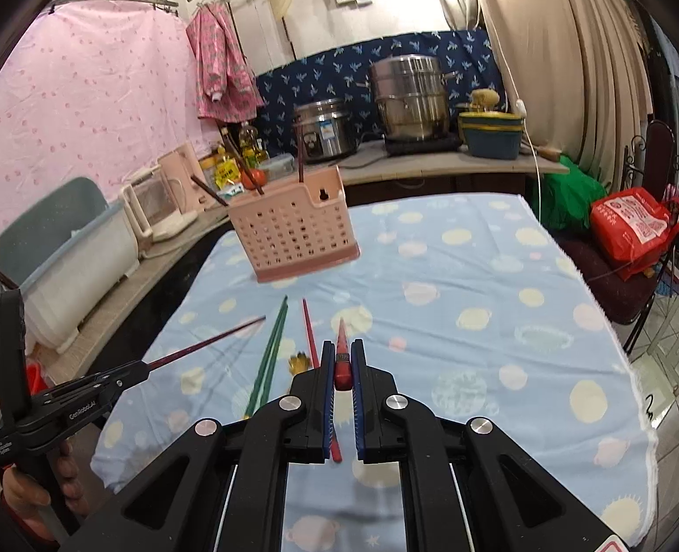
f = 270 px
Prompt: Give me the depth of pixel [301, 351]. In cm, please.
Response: 31.2 cm

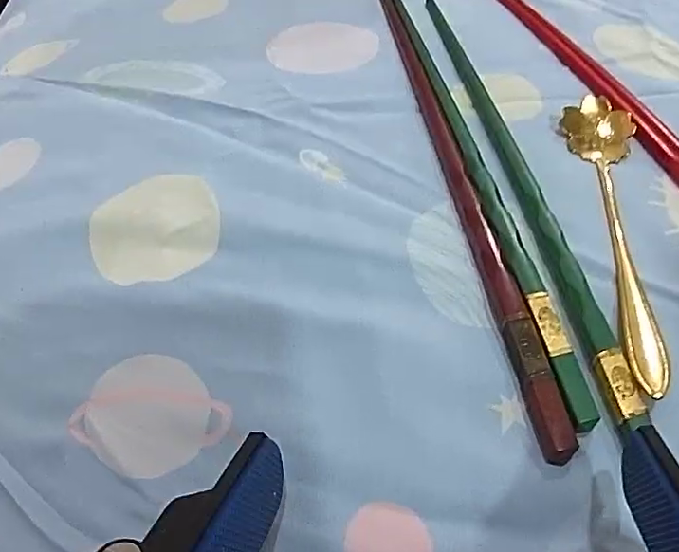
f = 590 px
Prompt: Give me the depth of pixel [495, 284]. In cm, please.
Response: 15.6 cm

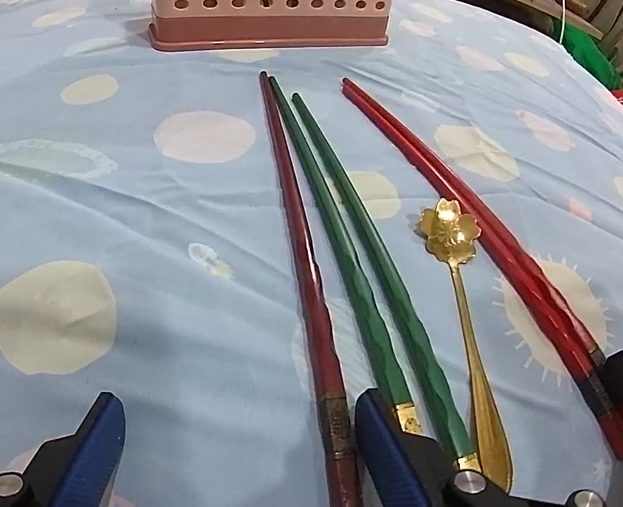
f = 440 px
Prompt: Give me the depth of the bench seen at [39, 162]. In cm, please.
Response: 17.2 cm

